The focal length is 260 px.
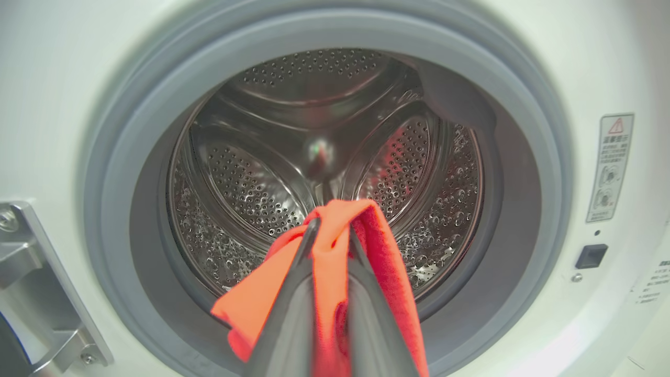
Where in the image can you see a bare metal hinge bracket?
(31, 273)

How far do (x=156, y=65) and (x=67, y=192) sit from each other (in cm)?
8.1

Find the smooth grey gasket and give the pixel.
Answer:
(121, 157)

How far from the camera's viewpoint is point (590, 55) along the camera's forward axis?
123mm

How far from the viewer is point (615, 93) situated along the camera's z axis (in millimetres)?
132

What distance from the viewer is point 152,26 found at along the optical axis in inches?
3.93

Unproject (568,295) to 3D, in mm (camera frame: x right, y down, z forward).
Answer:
(181, 87, 192)

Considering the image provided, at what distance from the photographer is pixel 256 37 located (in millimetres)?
107

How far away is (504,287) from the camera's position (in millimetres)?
186

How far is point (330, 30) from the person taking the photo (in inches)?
4.30

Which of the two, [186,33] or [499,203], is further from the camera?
[499,203]

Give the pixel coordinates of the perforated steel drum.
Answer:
(251,184)

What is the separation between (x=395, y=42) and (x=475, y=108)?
6.6cm

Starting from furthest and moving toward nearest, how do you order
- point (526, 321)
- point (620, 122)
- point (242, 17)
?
point (526, 321) > point (620, 122) > point (242, 17)

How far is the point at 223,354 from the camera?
8.70 inches

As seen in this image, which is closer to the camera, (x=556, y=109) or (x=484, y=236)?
(x=556, y=109)

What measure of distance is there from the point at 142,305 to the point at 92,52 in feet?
0.53

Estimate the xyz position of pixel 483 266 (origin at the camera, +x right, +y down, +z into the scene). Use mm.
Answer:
(117, 65, 200)

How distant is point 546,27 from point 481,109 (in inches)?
1.84

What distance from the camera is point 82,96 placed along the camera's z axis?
4.21 inches
